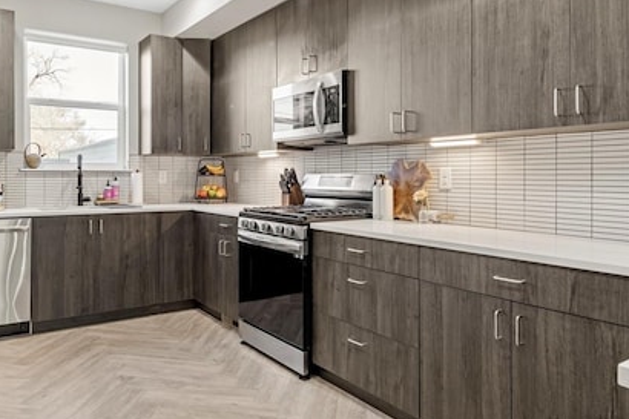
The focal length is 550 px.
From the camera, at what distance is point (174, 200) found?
211 inches

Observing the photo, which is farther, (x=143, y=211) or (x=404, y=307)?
(x=143, y=211)

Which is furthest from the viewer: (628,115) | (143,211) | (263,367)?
(143,211)

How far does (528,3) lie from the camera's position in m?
2.49

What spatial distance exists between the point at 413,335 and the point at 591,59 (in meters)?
1.33

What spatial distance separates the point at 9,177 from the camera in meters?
4.44

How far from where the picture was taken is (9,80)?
13.7 feet

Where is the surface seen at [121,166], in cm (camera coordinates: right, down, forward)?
(-183, -41, 511)

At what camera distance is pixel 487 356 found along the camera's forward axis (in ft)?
7.26

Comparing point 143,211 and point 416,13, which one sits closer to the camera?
point 416,13

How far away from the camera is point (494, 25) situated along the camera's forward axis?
2.63 meters

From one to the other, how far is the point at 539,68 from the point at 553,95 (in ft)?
0.47

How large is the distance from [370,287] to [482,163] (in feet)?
3.05

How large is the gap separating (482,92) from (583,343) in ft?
4.13

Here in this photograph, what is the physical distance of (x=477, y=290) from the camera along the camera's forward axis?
2251 millimetres

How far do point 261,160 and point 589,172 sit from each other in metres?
2.98

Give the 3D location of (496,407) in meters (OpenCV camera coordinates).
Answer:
(0.70, 0.77, 2.17)

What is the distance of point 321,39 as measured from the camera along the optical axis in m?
3.74

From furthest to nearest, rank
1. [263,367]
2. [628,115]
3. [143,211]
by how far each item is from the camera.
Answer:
[143,211] → [263,367] → [628,115]

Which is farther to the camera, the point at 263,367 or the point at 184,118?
the point at 184,118

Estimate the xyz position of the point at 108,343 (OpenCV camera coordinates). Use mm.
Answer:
(-1490, 964, 3822)

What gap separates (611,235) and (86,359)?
305cm

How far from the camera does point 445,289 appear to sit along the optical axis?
2.39 metres
